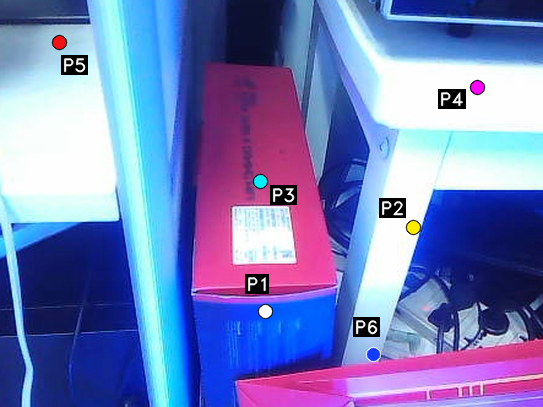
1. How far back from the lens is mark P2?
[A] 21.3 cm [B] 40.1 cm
B
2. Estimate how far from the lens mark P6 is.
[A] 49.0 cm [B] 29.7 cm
A
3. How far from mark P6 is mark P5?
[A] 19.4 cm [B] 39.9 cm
B
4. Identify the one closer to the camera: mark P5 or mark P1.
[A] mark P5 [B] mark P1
B
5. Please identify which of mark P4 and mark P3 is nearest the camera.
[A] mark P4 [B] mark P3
A
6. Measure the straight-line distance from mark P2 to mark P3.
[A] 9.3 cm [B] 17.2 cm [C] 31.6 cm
B
